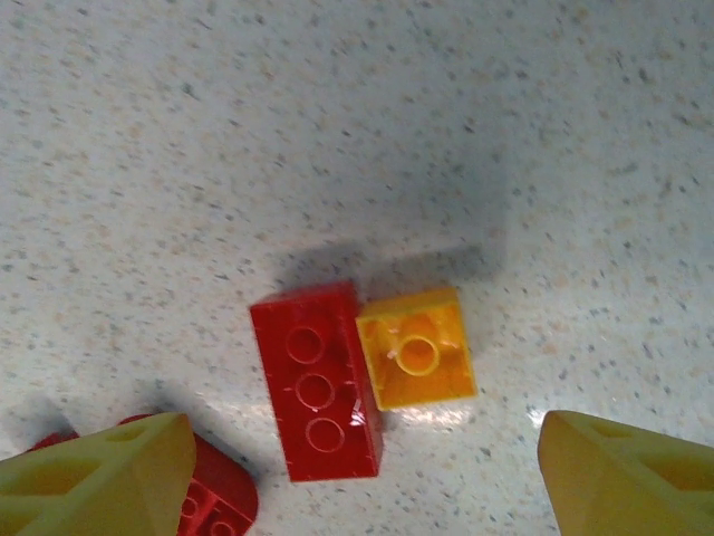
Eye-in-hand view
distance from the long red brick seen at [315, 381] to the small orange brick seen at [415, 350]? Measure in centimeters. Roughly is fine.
Straight line: 3 centimeters.
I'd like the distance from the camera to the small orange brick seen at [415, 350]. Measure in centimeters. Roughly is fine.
Depth: 14 centimeters.
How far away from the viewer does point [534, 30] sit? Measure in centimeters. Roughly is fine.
That's 13 centimeters.
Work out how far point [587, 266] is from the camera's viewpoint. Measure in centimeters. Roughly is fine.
I'd say 14 centimeters.
